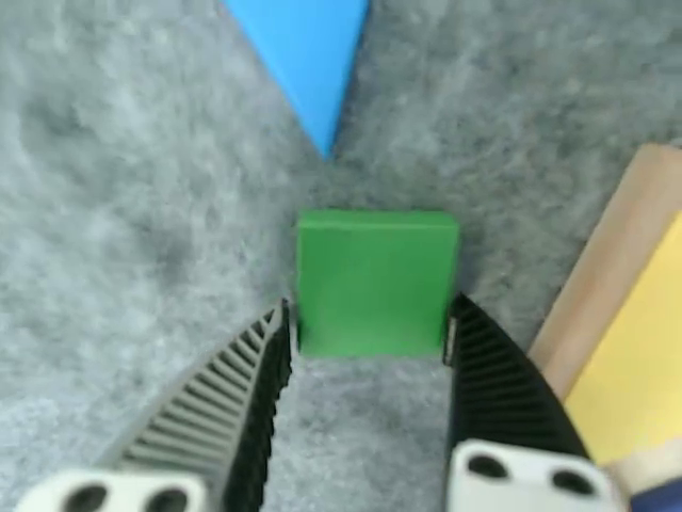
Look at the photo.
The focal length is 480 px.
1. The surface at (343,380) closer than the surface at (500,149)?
no
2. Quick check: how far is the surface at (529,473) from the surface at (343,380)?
76 mm
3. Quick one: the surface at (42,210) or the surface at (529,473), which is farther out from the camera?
the surface at (42,210)
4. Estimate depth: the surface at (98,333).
135 mm
